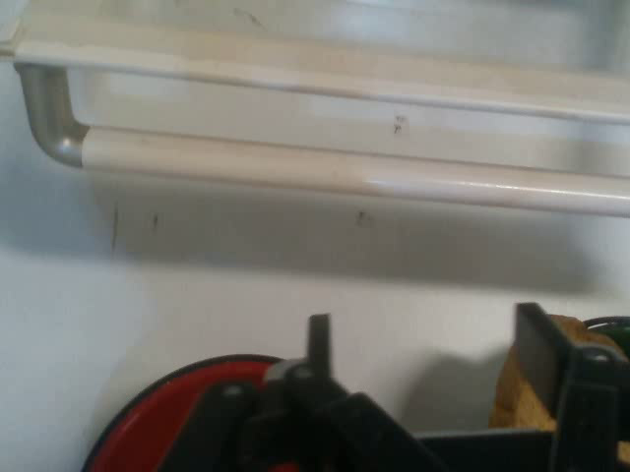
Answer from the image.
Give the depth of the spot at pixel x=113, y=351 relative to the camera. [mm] 356mm
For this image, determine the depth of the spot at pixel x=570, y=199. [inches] 11in
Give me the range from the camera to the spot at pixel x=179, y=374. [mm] 340mm
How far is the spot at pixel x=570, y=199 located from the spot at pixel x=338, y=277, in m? 0.16m
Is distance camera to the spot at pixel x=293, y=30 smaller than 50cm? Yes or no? yes
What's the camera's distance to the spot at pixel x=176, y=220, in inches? 15in
